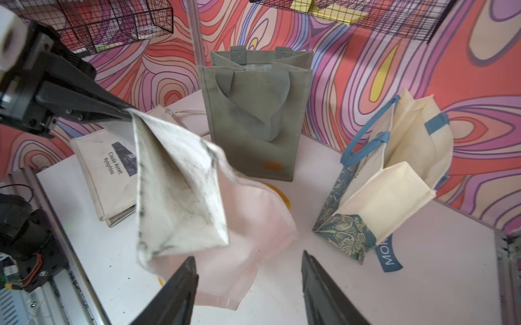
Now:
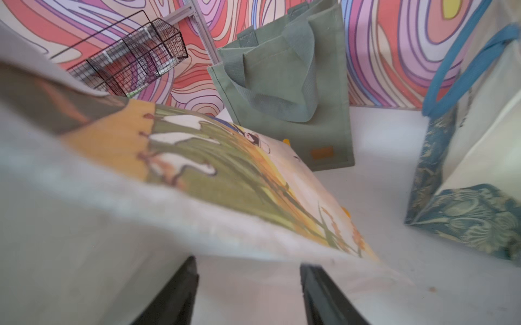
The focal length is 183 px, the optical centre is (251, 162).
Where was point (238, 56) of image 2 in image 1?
[229, 71]
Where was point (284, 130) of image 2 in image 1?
[248, 139]
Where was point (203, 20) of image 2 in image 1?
[196, 0]
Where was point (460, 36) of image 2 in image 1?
[372, 119]
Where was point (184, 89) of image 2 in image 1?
[157, 59]
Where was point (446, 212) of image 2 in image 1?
[335, 227]
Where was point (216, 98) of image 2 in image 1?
[188, 79]
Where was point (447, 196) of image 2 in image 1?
[337, 217]
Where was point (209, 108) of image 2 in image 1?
[177, 86]
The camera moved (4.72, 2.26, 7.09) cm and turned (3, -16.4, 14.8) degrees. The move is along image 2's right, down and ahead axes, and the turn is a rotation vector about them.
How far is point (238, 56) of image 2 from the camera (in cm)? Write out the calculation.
In image 1: (229, 71)
Lens distortion: small, but non-square pixels can throw off triangulation
Estimated depth ≈ 33.4 cm
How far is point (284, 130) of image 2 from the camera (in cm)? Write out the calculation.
In image 1: (248, 139)
Lens distortion: small
Without the rotation = (248, 139) rotated by (-3, 16.4, -14.8) degrees = (296, 143)
Parallax in y = 143 − 130 = 13 px
Pixels from centre = 143 − 162 = -19 px
Depth = (focal length × move down − pixels from centre × move ahead) ÷ parallax = (183 × 2.26 − (-19) × 7.09) ÷ 13 = (413.58 − (-134.71)) ÷ 13 = 548.29 ÷ 13 = 42.2 cm
